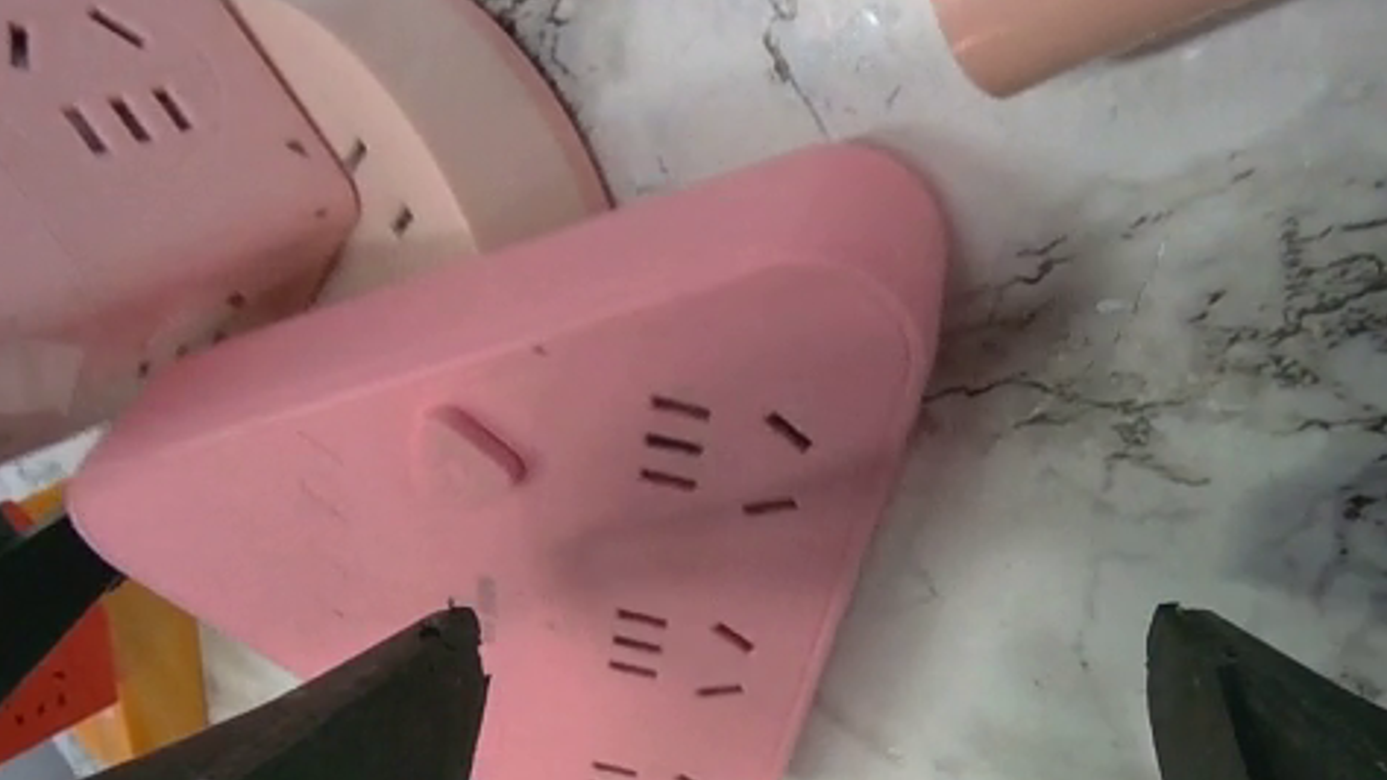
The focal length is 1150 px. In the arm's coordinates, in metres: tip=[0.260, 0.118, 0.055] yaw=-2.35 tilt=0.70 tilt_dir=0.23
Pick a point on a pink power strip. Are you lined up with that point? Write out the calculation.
Pink power strip: at (614, 435)
Where the gripper would land if it went straight down: (988, 501)
Gap right in the image: about -0.028 m
Gap up in the image: about 0.023 m
Image right, in the arm's axes = (cos(yaw), sin(yaw)) = (cos(-2.35), sin(-2.35)) = (-0.703, -0.711)
Image up, in the arm's axes = (-sin(yaw), cos(yaw)) = (0.711, -0.703)
Move = gap right * image right + gap up * image up = -0.028 * (-0.703, -0.711) + 0.023 * (0.711, -0.703) = (0.036, 0.004) m
Goal = tip + move = (0.260, 0.118) + (0.036, 0.004) = (0.296, 0.122) m
Distance to move = sqrt(0.036^2 + 0.004^2) = 0.036 m
Lined up (within 0.02 m)? 0.036 >= 0.02, so no
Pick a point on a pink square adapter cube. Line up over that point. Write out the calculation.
Pink square adapter cube: at (139, 200)
Where the gripper would land if it went straight down: (988, 501)
Gap right in the image: about -0.106 m
Gap up in the image: about 0.047 m
Image right, in the arm's axes = (cos(yaw), sin(yaw)) = (cos(-2.35), sin(-2.35)) = (-0.703, -0.711)
Image up, in the arm's axes = (-sin(yaw), cos(yaw)) = (0.711, -0.703)
Move = gap right * image right + gap up * image up = -0.106 * (-0.703, -0.711) + 0.047 * (0.711, -0.703) = (0.108, 0.042) m
Goal = tip + move = (0.260, 0.118) + (0.108, 0.042) = (0.368, 0.160) m
Distance to move = sqrt(0.108^2 + 0.042^2) = 0.116 m
Lined up before moving (within 0.02 m)? 0.116 >= 0.02, so no
